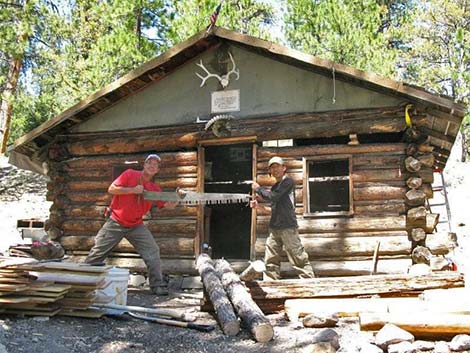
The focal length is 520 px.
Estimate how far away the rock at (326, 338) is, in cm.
523.8
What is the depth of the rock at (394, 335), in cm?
518.8
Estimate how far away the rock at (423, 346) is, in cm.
505.5
